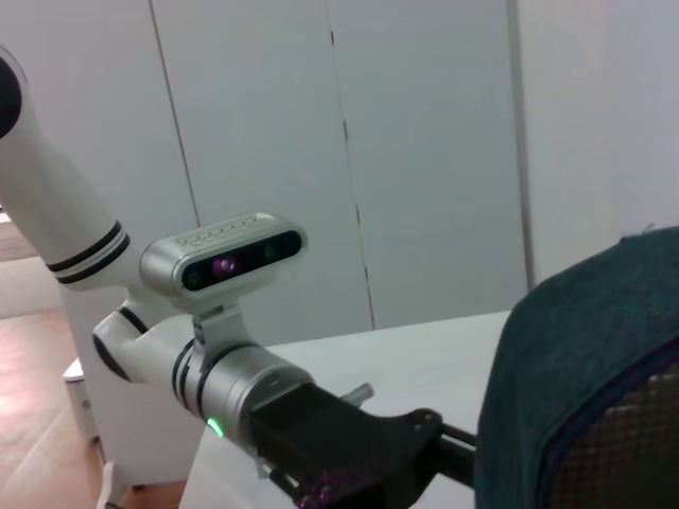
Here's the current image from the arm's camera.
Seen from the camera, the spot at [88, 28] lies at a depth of 1213 millimetres.
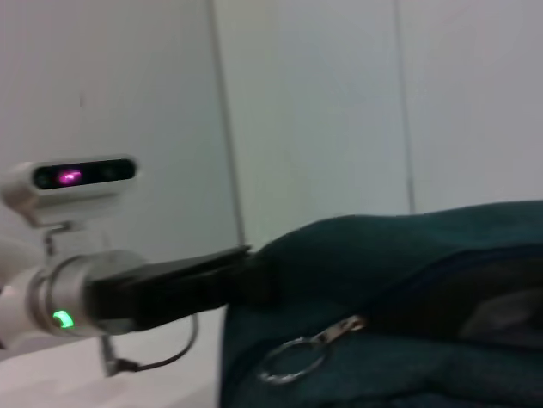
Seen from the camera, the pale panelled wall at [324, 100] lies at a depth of 841 millimetres.
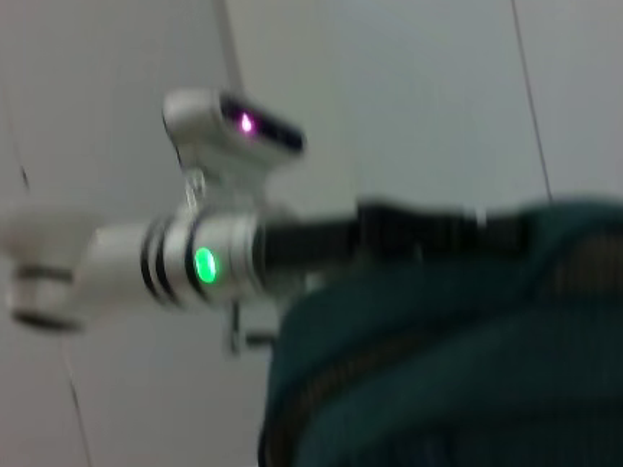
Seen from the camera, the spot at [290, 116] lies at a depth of 1176 millimetres.
